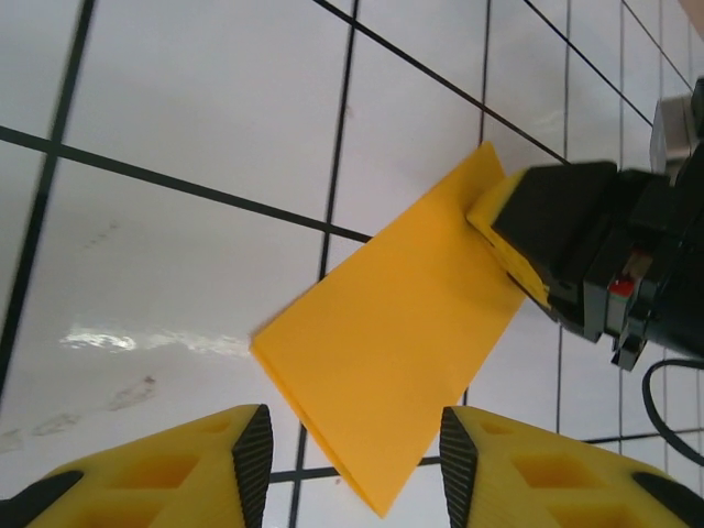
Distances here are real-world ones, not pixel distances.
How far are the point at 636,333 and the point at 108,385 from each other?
0.198 meters

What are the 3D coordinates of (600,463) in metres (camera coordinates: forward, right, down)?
(0.066, 0.038, 0.030)

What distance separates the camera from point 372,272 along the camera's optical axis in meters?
0.199

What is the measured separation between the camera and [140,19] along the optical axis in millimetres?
145

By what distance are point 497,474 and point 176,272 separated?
119 millimetres

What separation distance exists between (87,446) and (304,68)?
0.522 feet

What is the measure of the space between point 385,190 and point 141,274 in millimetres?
115

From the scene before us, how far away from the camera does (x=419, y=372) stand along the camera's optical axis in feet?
0.699

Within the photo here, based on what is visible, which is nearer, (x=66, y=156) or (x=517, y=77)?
(x=66, y=156)

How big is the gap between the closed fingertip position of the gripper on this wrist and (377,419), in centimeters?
10.8

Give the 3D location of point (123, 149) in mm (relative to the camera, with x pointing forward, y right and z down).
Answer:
(139, -73, -38)

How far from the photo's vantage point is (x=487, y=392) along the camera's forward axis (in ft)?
0.804

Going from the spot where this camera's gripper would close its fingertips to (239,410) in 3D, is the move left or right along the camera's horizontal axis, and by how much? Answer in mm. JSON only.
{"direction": "left", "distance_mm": 23}

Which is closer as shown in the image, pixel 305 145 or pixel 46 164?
pixel 46 164

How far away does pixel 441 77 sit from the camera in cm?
24.0

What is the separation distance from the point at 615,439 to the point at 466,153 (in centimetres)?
26.3

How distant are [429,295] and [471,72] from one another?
0.138 metres

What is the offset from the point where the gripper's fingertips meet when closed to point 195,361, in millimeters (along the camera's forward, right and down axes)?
(55, -54, -2)

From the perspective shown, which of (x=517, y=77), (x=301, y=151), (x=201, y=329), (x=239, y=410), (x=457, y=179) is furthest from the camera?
(x=517, y=77)

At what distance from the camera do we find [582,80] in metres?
0.346

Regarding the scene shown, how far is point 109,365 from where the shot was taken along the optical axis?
0.435ft

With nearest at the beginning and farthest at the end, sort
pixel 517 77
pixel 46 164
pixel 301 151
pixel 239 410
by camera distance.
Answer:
pixel 239 410, pixel 46 164, pixel 301 151, pixel 517 77

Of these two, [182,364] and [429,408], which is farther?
[429,408]

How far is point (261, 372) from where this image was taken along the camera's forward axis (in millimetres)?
163

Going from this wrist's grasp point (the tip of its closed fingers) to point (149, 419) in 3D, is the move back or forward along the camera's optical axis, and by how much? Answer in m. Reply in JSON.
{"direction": "forward", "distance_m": 0.045}

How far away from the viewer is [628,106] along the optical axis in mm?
403

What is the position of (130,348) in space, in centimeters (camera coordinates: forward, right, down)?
(13.6, -6.9, 2.6)
